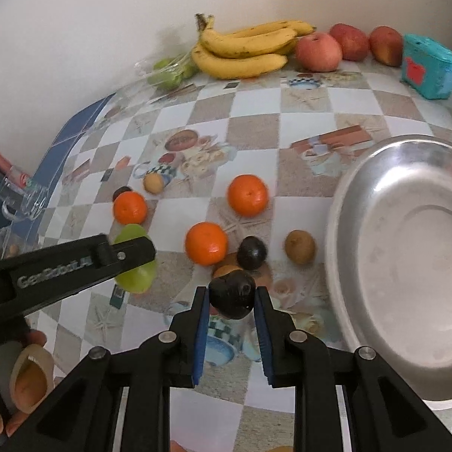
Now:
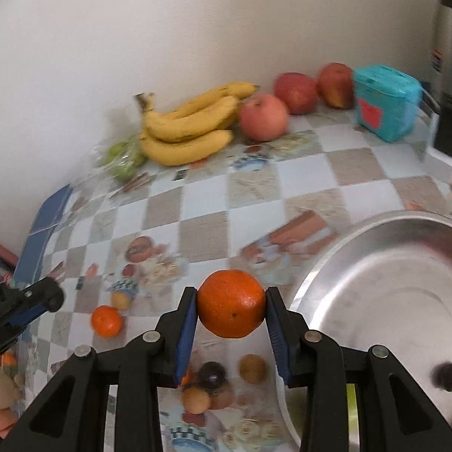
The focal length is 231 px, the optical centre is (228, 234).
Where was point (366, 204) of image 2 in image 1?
[406, 134]
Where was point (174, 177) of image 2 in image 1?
[226, 87]
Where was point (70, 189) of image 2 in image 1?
[104, 101]
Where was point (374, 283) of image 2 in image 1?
[414, 194]
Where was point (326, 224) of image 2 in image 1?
[371, 138]
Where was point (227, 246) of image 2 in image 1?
[278, 140]
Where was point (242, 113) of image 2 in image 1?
[299, 44]
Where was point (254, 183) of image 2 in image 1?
[306, 98]
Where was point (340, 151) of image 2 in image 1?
[385, 92]
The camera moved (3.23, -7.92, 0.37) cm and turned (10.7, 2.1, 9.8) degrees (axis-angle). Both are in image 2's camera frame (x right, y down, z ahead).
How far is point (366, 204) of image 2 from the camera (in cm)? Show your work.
In image 1: (406, 134)
Lens distortion: too large to triangulate
Depth by eye ~ 21.2 cm
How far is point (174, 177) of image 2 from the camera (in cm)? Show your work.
In image 1: (226, 87)
Lens distortion: too large to triangulate
Depth by eye ~ 34.7 cm
